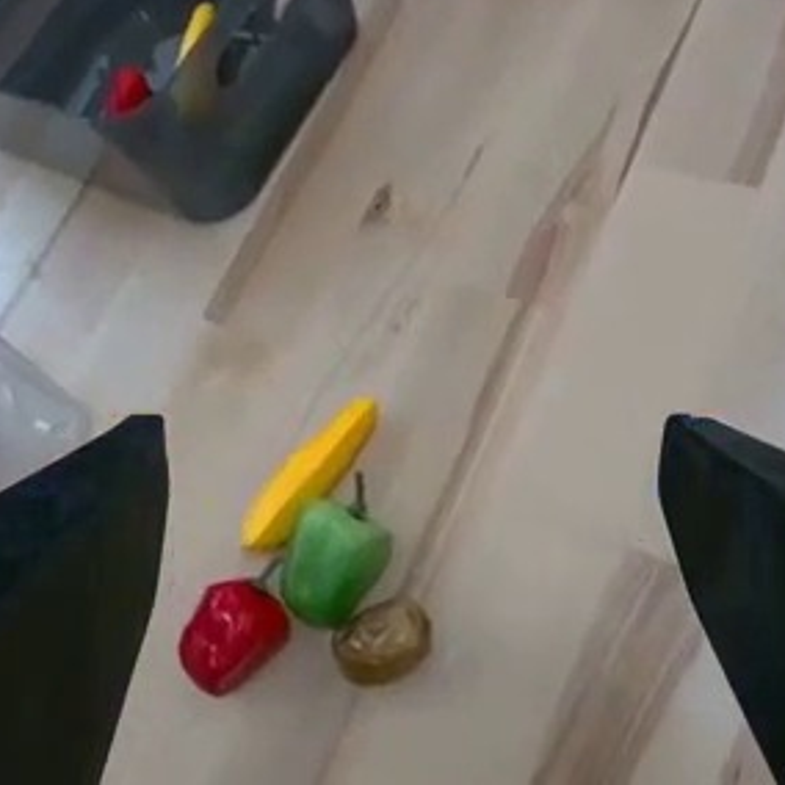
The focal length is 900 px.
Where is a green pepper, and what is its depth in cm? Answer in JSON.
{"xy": [338, 554], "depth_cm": 26.7}
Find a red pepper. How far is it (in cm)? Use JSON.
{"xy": [239, 628], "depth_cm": 27.0}
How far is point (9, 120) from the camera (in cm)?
36.9
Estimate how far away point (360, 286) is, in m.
0.336
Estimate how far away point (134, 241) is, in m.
0.383
